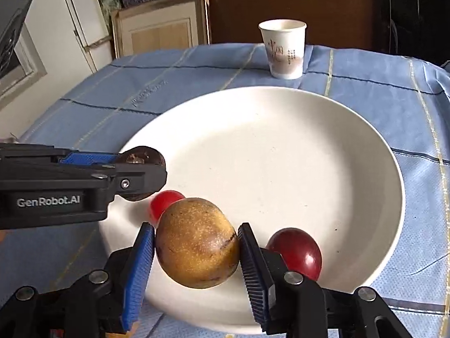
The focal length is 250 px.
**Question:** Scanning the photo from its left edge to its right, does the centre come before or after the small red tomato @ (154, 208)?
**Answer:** after

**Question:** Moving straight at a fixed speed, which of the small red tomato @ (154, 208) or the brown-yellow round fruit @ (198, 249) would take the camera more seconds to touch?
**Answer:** the small red tomato

